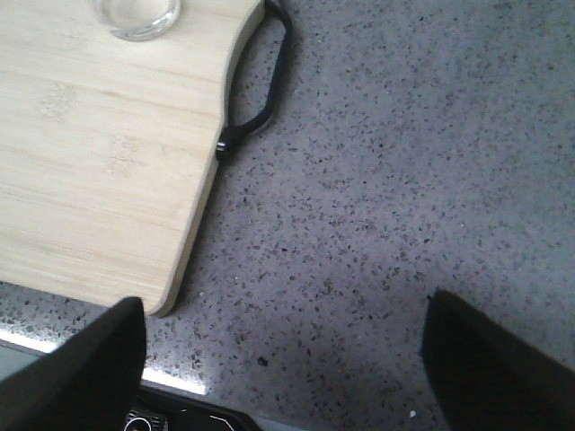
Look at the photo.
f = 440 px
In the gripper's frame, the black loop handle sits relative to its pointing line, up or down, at twenty-seven millimetres up.
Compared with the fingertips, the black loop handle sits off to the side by twenty-eight millimetres left.
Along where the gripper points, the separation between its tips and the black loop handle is one hundred nineteen millimetres.
